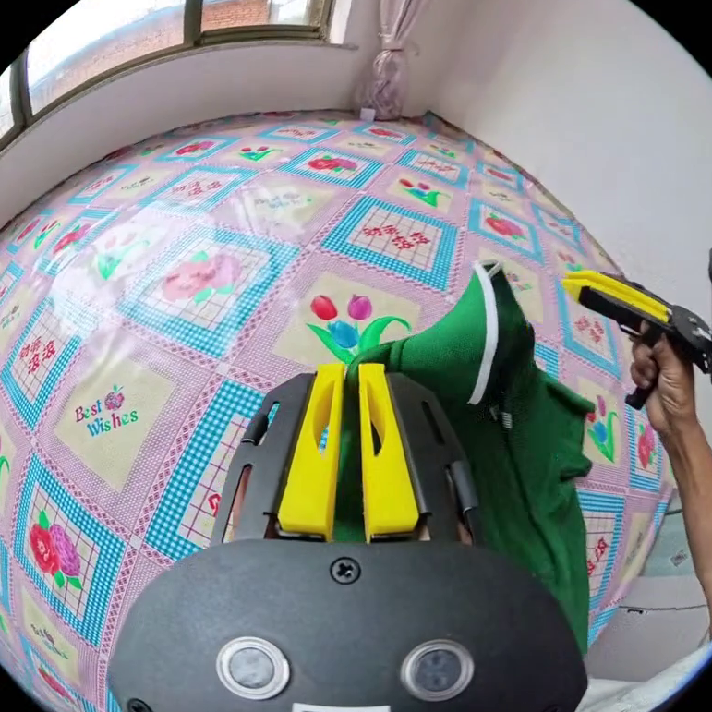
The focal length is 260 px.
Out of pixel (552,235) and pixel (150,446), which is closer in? Pixel (150,446)
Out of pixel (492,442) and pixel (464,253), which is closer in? Pixel (492,442)
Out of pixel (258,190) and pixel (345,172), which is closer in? Pixel (258,190)
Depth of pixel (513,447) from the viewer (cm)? 29.4 centimetres
